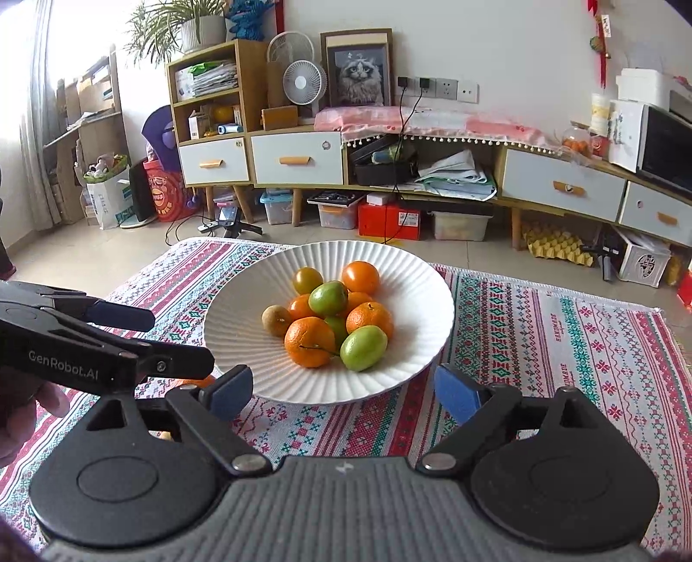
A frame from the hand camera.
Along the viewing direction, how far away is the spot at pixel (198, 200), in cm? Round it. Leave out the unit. 139
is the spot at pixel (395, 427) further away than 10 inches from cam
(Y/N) N.
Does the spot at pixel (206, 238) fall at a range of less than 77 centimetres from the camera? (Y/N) Y.
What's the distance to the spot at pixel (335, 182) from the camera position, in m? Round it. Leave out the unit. 1.10
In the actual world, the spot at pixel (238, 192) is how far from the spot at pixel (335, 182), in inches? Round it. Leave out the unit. 17
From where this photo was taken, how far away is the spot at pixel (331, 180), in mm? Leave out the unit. 1106
